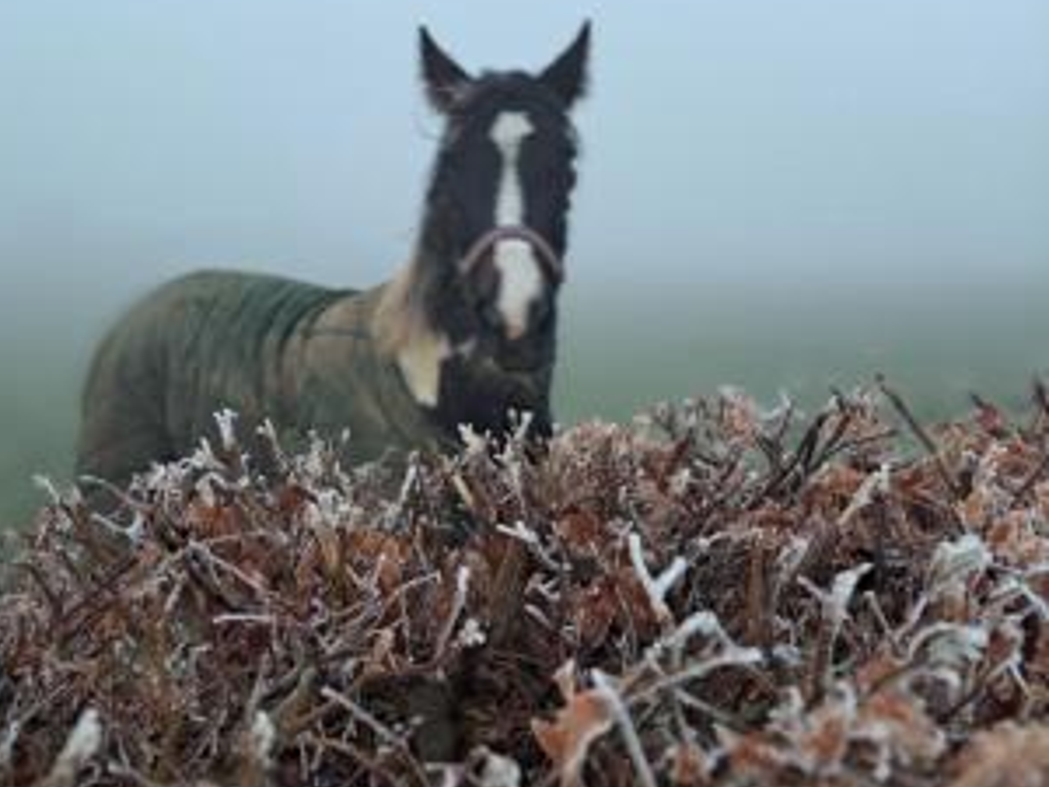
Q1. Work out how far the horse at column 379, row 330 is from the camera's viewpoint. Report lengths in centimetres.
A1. Approx. 502.6 centimetres.

